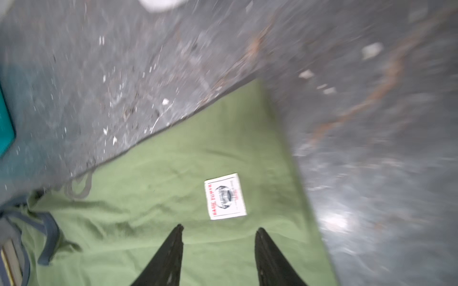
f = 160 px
The camera is staying still. Which way should the green cloth near (x=147, y=195) move so it's centred from side to side in the photo?
Answer:
Right
Is the white label narrower than 8.6 cm or not? (yes/no)
Answer:
Yes
With the white label as the goal, is the required motion of the green cloth near (x=147, y=195) to the left or to the right in the image?
Answer:
Right
